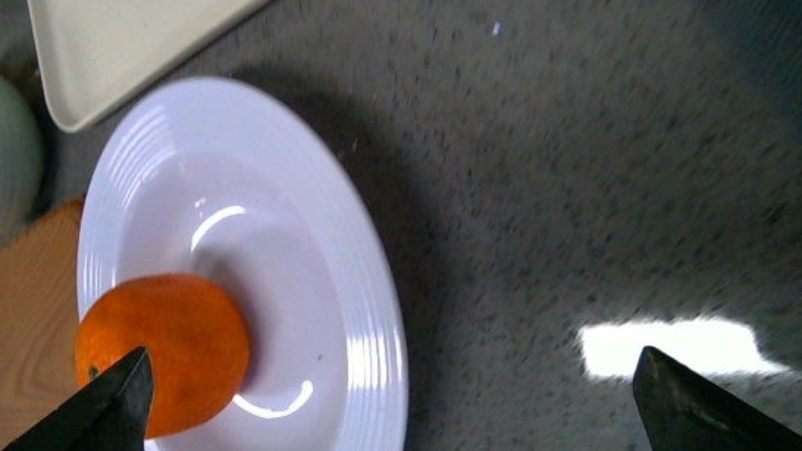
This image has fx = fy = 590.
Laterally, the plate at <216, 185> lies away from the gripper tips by 64 millimetres to the left.
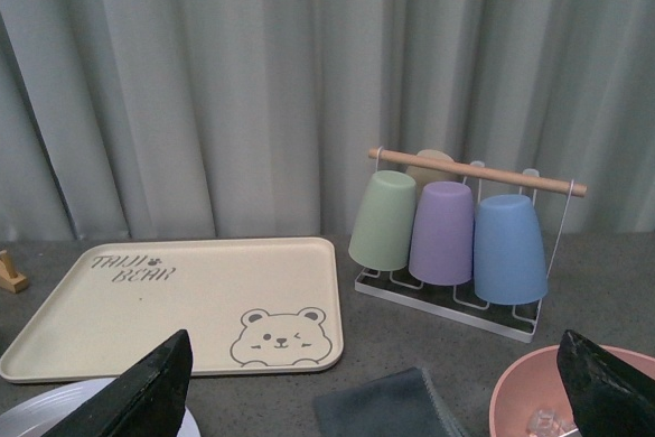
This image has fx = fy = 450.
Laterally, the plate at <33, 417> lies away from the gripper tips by 282 millimetres to the left.
